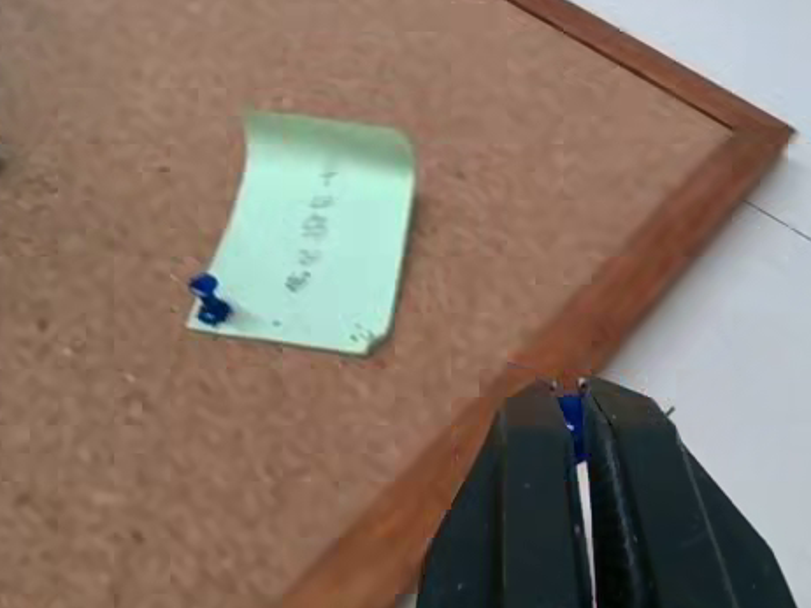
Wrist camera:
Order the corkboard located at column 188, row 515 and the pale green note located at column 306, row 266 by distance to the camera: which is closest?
The corkboard
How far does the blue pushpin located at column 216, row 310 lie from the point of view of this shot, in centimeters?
Around 18.4 cm
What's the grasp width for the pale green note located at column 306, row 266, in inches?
Around 2.1 in
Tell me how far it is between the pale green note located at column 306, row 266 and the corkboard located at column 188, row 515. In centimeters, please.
Around 7.7 cm
